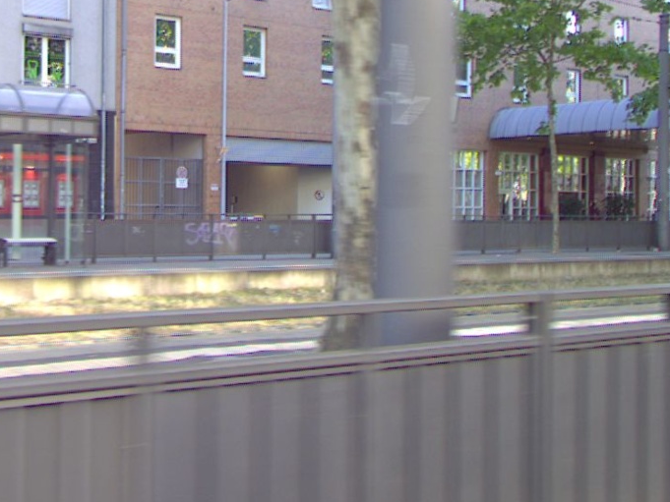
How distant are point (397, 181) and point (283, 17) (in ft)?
114

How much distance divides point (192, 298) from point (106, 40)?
61.9 feet

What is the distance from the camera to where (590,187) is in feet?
166

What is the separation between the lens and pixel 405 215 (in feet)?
10.2

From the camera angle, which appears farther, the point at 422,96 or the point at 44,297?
the point at 44,297

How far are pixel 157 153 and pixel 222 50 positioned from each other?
14.8ft

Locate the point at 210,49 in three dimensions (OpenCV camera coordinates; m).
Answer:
(-4.38, -6.90, 34.33)

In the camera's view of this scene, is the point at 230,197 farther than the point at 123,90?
Yes

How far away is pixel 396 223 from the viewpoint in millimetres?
3160

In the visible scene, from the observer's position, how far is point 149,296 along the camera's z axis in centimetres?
1478

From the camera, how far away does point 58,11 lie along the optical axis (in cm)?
2995

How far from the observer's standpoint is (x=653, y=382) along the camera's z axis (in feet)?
11.9

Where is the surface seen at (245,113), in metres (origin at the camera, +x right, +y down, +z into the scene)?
(-3.25, -4.84, 35.53)

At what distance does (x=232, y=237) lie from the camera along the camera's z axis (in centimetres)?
2100

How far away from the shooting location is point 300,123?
37471 millimetres

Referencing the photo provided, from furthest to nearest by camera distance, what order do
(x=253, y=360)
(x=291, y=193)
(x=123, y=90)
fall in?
(x=291, y=193) → (x=123, y=90) → (x=253, y=360)

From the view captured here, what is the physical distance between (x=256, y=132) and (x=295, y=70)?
3.03 meters

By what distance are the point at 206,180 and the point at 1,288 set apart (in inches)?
828

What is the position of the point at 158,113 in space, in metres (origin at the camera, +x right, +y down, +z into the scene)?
(-5.99, -4.54, 32.85)

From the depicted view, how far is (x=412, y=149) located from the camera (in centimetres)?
314

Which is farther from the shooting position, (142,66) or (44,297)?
(142,66)

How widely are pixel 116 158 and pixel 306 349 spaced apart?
24927 millimetres

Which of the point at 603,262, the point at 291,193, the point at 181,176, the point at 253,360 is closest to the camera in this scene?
the point at 253,360
